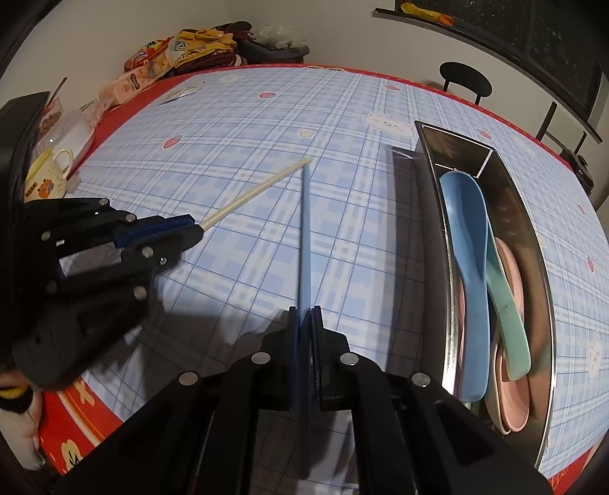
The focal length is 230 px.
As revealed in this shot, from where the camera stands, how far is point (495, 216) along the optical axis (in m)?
0.159

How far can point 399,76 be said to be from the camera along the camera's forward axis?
0.836m

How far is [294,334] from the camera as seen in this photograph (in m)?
0.094

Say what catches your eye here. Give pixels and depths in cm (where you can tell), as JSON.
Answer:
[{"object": "blue chopstick", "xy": [305, 236], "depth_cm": 15.8}, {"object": "mug", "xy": [47, 175]}, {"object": "long steel tray", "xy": [430, 213], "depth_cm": 14.2}, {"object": "cream chopstick", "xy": [247, 196], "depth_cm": 17.9}]

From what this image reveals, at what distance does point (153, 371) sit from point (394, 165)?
0.837 feet

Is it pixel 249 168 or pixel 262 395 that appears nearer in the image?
pixel 262 395

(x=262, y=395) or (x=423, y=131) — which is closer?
(x=262, y=395)

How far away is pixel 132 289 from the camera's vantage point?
9.2 cm

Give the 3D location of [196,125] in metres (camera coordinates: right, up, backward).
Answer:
(-0.144, 0.175, -0.261)

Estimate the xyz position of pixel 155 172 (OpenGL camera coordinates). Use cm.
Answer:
(-16.4, 9.0, -21.2)

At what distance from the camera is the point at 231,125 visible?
24.9cm

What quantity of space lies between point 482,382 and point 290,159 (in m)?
0.224

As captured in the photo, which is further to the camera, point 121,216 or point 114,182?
point 114,182

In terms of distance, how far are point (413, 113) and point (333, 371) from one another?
343mm

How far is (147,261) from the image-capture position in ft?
0.356

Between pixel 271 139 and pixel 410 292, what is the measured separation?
198 millimetres

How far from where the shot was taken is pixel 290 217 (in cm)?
16.9

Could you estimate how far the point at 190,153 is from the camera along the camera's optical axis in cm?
22.3
